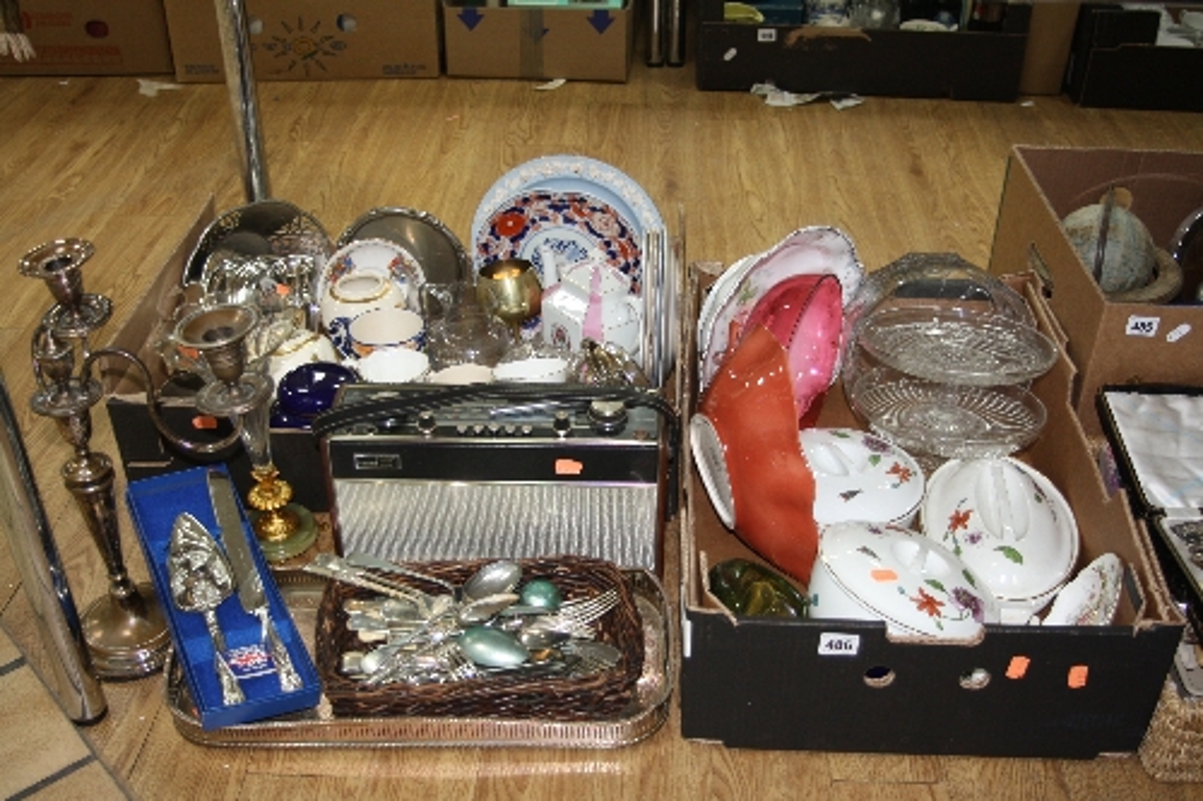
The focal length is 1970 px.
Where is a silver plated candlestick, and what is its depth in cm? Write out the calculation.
Position in the image: (92, 491)
Opposite edges: (46, 323), (138, 677)
Size in pixels = √((138 − 46)² + (677 − 323)²) = 366 px
Physical size ≈ 31.4 cm
Distance = focal length × physical size / size in pixels = 1970 × 31.4 / 366 = 169.0 cm
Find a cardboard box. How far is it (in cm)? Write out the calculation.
Position in the image: (932, 674)
Opposite edges: (686, 650), (1182, 626)
Size in pixels = √((1182 − 686)² + (650 − 626)²) = 497 px
Physical size ≈ 39.5 cm
Distance = focal length × physical size / size in pixels = 1970 × 39.5 / 497 = 156.6 cm
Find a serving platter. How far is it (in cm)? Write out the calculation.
Position in the image: (451, 730)
Opposite edges: (172, 715), (672, 686)
Size in pixels = √((672 − 172)² + (715 − 686)²) = 501 px
Physical size ≈ 40.8 cm
Distance = focal length × physical size / size in pixels = 1970 × 40.8 / 501 = 160.4 cm
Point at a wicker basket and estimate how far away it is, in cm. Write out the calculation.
Position in the image: (494, 686)
Opposite edges: (318, 669), (643, 645)
Size in pixels = √((643 − 318)² + (669 − 645)²) = 326 px
Physical size ≈ 26.2 cm
Distance = focal length × physical size / size in pixels = 1970 × 26.2 / 326 = 158.3 cm
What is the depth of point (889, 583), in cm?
156.8
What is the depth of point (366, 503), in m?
1.703
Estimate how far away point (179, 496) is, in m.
1.738
